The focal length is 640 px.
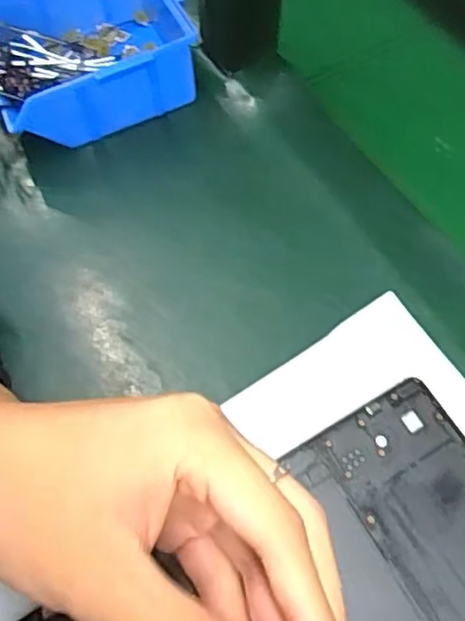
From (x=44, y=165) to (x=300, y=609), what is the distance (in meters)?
0.319

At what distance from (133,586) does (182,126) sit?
0.316m

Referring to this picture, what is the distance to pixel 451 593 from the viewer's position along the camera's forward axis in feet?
1.060

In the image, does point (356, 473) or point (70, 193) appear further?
point (70, 193)

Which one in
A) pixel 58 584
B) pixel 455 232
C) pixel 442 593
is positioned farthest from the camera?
pixel 455 232

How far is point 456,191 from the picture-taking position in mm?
411

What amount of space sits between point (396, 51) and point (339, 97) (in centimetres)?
7.1

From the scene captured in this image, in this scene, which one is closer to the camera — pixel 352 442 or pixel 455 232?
pixel 352 442

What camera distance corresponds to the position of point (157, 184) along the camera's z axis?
1.399 ft

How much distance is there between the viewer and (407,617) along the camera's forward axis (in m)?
0.321

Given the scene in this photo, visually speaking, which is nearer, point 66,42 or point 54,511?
point 54,511

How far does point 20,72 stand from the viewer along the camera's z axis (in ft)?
1.368

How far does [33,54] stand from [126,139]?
0.092 metres

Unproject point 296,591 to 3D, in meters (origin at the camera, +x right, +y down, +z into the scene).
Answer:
(0.018, 0.079, 0.204)

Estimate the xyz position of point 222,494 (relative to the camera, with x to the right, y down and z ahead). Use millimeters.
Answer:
(-4, 55, 212)

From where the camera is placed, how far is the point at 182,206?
0.422 meters

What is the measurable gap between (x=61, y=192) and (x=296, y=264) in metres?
0.164

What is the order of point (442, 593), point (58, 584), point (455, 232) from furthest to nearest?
point (455, 232) > point (442, 593) > point (58, 584)

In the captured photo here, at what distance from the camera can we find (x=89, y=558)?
20.6 cm

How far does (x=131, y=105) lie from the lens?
42.0 cm

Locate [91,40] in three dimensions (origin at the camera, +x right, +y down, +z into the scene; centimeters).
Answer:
(-10.9, -20.9, 46.1)

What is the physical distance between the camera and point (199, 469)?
0.213 meters
